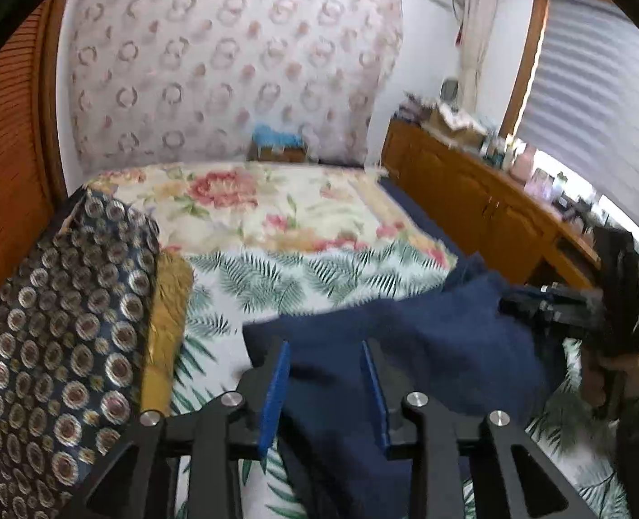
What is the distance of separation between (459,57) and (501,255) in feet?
5.229

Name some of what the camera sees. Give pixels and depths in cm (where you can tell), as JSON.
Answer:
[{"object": "window blind", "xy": [608, 92]}, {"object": "navy cloth", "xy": [401, 349], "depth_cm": 17.3}]

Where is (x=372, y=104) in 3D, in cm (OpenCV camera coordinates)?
(37.5, -113.3, 177.4)

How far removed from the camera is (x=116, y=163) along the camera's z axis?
4.660 feet

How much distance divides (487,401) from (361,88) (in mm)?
2020

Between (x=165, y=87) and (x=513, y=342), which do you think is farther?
(x=165, y=87)

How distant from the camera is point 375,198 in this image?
114.2cm

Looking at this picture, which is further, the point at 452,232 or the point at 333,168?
the point at 452,232

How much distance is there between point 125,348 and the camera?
11.3 cm

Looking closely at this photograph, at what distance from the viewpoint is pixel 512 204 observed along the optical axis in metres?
1.108

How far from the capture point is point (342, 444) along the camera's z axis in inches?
4.85

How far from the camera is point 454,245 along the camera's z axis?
97.8 cm

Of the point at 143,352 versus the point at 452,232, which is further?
the point at 452,232

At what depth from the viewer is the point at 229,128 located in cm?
161.2

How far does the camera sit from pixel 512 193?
3.597 feet

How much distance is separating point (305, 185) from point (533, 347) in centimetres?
103.5

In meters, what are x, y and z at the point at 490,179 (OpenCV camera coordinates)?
(0.889, -0.434, 1.215)

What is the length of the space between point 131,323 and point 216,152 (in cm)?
182.6
